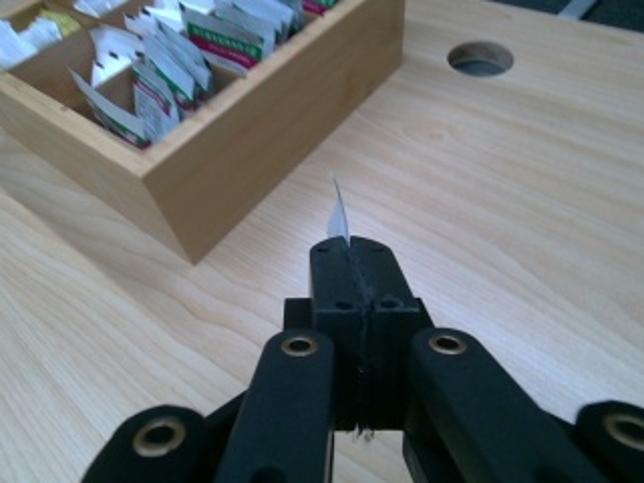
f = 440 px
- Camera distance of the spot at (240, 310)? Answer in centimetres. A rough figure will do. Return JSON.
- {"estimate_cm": 23}
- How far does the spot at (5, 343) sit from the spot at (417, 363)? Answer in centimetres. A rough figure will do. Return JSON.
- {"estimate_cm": 25}
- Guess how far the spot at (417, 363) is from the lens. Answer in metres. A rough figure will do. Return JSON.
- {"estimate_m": 0.07}
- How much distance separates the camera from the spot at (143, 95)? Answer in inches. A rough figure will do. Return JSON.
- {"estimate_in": 10}
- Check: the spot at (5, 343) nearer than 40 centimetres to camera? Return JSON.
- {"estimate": true}
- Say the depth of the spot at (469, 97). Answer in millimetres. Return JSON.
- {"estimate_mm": 321}
